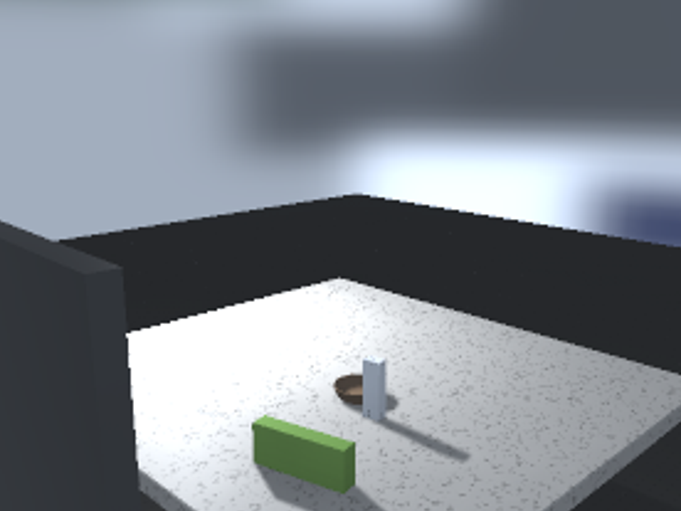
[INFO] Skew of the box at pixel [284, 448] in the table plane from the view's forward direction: 58°
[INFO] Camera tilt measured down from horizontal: 14°
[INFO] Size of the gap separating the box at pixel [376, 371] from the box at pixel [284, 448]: 6 inches
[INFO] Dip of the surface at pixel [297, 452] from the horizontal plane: 89°
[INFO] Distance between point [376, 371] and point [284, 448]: 7 inches
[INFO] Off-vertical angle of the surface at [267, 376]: 90°
